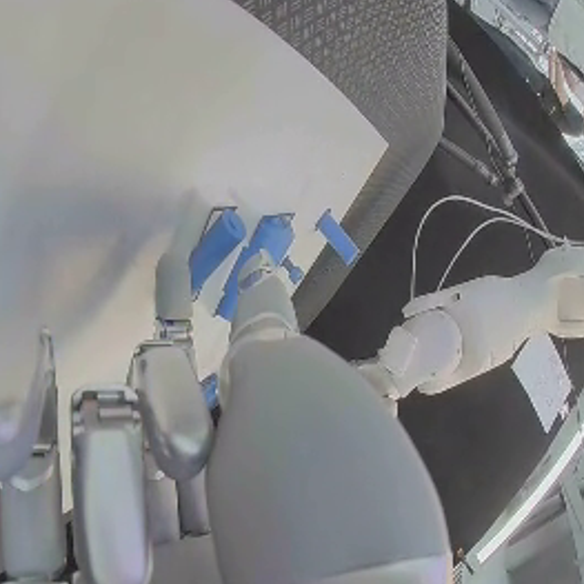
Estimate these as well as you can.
the surface at (x=136, y=325) depth value ... 15.2 cm
the surface at (x=347, y=205) depth value ... 35.5 cm
the surface at (x=454, y=469) depth value ... 98.1 cm
the surface at (x=267, y=116) depth value ... 14.2 cm
the surface at (x=172, y=36) depth value ... 8.0 cm
the surface at (x=363, y=265) depth value ... 85.4 cm
range to the surface at (x=165, y=149) ... 10.3 cm
